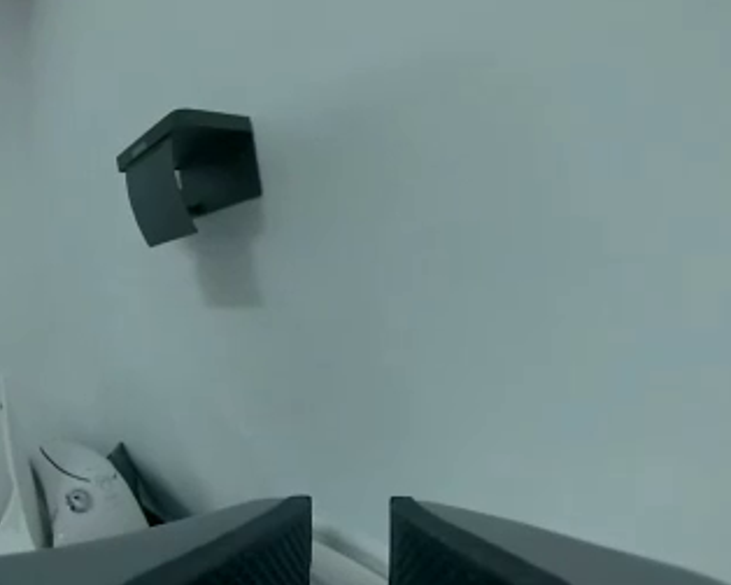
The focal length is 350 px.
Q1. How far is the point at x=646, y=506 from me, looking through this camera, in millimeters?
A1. about 258 mm

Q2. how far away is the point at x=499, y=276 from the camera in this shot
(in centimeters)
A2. about 30.1 cm

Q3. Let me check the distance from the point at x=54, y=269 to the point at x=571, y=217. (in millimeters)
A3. about 1355 mm

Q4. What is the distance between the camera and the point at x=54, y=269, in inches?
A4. about 36.3 in

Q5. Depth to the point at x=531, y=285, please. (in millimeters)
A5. about 289 mm

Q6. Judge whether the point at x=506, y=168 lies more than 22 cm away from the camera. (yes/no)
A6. yes

